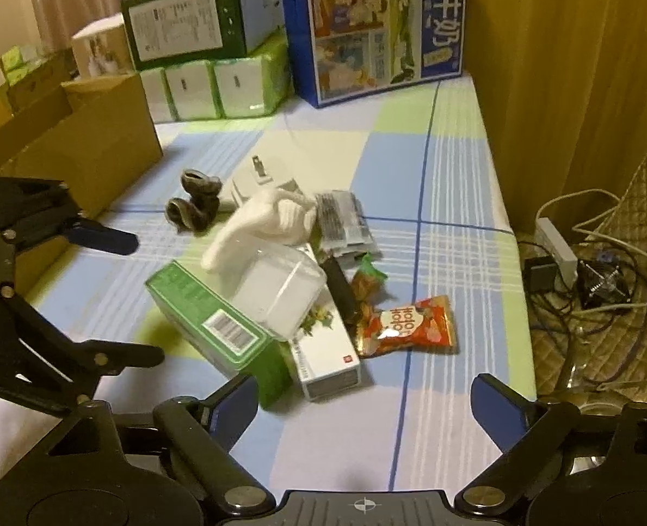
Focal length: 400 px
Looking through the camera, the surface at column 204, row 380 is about 28.2 centimeters away.
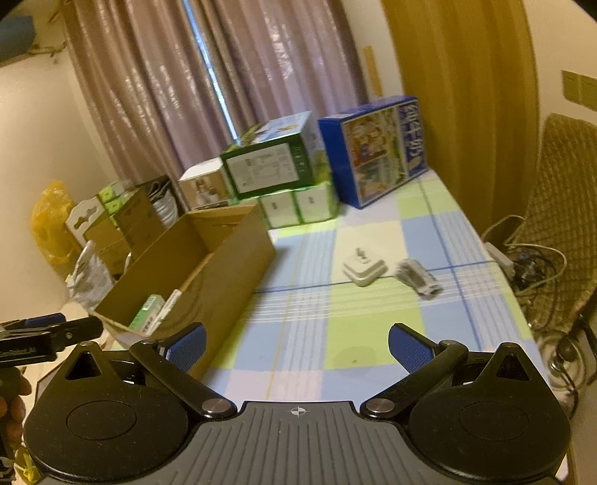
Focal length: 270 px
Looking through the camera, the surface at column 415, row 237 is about 53.4 centimeters away.
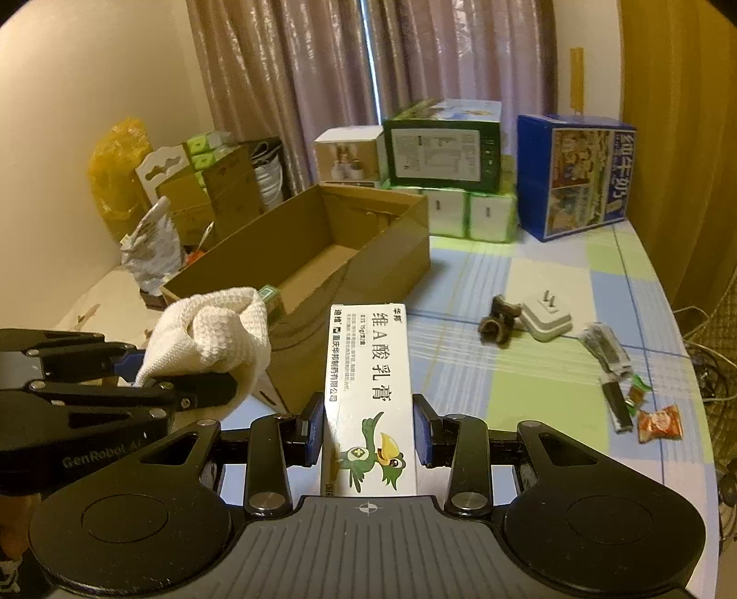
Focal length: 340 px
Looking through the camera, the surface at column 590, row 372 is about 36.3 centimeters away.
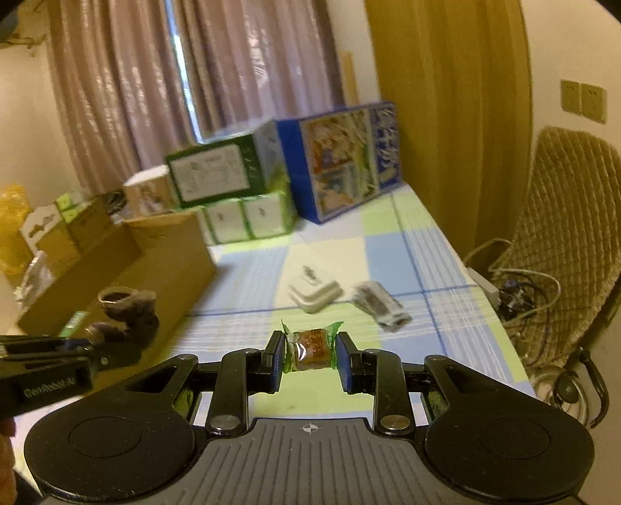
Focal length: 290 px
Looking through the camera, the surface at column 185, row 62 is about 114.8 centimeters away.
